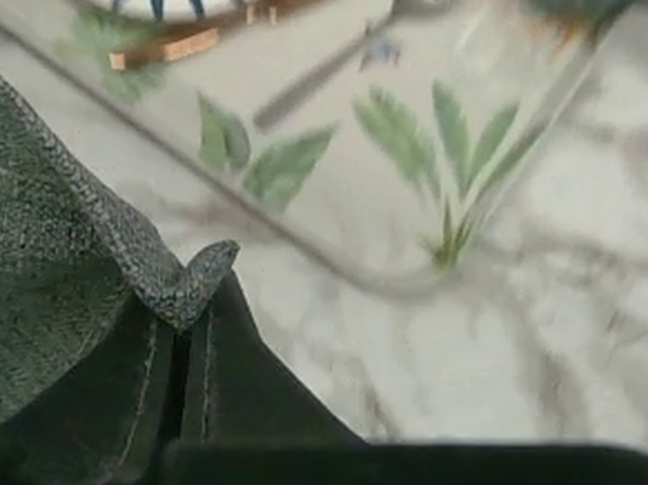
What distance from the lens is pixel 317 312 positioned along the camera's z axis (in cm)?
50.6

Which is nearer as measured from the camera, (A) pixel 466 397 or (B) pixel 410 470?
(B) pixel 410 470

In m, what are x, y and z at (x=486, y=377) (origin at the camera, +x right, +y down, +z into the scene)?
(0.090, 0.074, 0.509)

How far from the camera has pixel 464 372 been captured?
0.508 meters

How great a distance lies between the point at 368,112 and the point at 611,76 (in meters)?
0.158

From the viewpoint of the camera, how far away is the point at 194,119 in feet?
1.699

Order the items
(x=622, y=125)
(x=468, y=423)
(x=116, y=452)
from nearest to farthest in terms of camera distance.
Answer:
(x=116, y=452)
(x=468, y=423)
(x=622, y=125)

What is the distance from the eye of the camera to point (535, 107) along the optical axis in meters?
0.547

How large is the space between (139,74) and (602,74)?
289 millimetres

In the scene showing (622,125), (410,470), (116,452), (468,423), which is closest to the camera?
(410,470)

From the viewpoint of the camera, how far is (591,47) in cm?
56.0

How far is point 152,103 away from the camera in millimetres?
517

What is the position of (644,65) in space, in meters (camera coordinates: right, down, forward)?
(0.202, -0.113, 0.568)

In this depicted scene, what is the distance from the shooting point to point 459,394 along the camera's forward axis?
0.505 metres

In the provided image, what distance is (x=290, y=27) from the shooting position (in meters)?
0.536

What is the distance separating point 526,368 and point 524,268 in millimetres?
57

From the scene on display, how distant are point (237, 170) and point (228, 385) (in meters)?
0.427

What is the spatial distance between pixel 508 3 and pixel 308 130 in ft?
0.516

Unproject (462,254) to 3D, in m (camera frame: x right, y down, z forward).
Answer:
(0.079, 0.006, 0.522)

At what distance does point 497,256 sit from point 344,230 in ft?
0.300

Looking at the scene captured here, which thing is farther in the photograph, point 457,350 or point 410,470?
point 457,350

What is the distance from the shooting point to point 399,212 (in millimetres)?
521

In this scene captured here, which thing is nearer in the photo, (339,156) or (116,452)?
(116,452)
